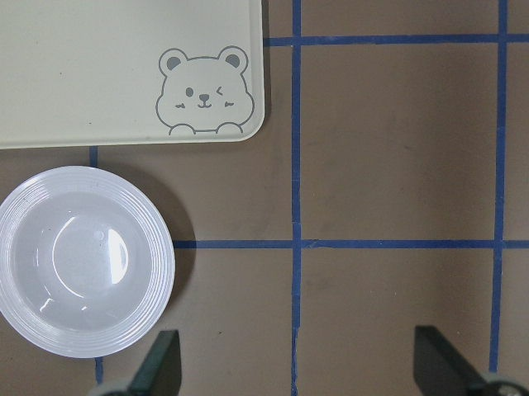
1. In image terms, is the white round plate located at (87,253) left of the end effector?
Yes.
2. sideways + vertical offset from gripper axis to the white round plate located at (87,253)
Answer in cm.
Left: 23.0 centimetres / down: 3.7 centimetres.
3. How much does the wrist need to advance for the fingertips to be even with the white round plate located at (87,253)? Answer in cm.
30.1 centimetres.
